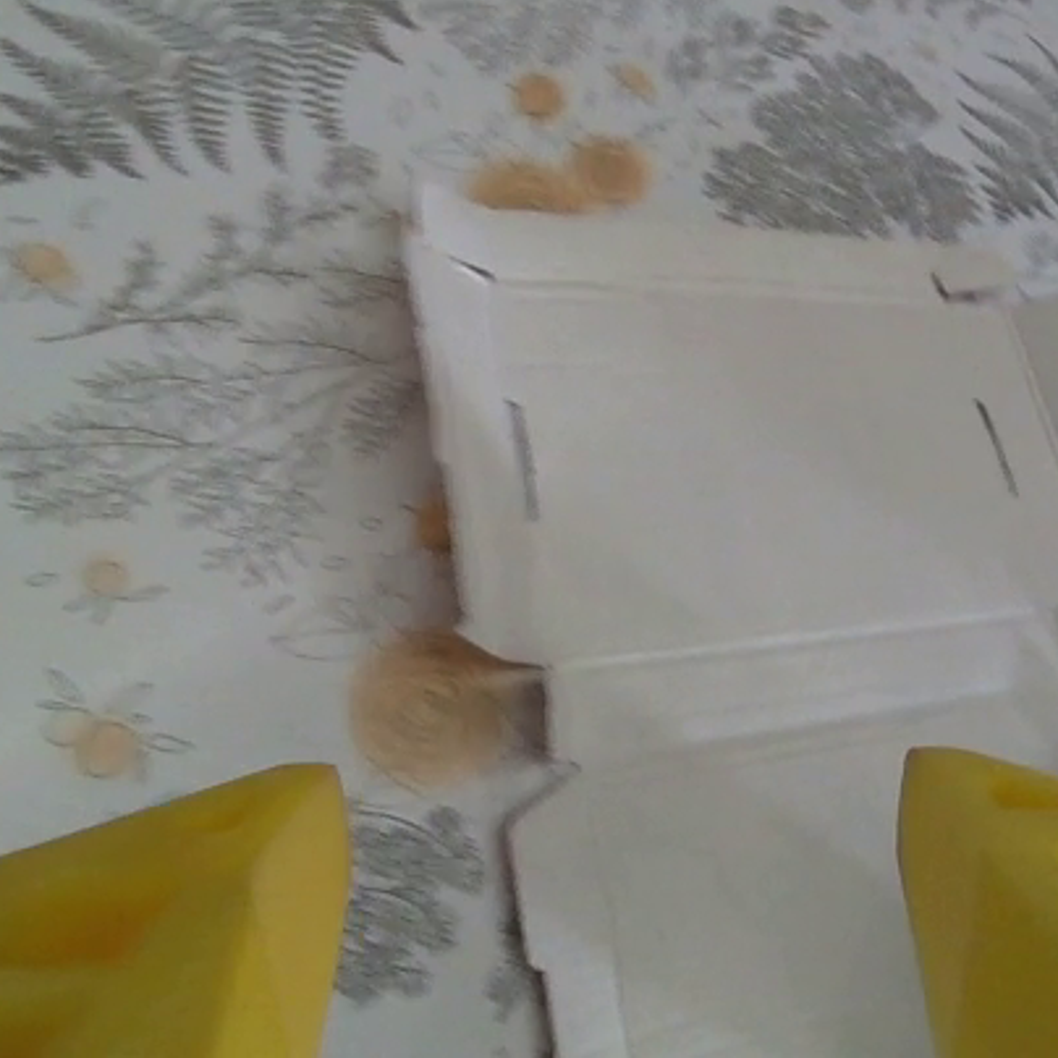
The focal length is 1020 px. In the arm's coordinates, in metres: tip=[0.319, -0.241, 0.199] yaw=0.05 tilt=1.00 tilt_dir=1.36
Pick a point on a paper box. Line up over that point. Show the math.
Paper box: at (771, 456)
Spot straight below the gripper: (328, 917)
Gap right in the picture ≈ 0.132 m
Gap up in the picture ≈ 0.146 m
Picture right, in the arm's axes = (cos(yaw), sin(yaw)) = (cos(0.05), sin(0.05)) = (0.999, 0.050)
Picture up, in the arm's axes = (-sin(yaw), cos(yaw)) = (-0.050, 0.999)
Move = gap right * picture right + gap up * picture up = 0.132 * (0.999, 0.050) + 0.146 * (-0.050, 0.999) = (0.125, 0.152) m
New position = tip + move = (0.319, -0.241) + (0.125, 0.152) = (0.444, -0.089) m
Distance to move = sqrt(0.125^2 + 0.152^2) = 0.197 m
Lined up before moving (within 0.02 m)? 0.197 >= 0.02, so no
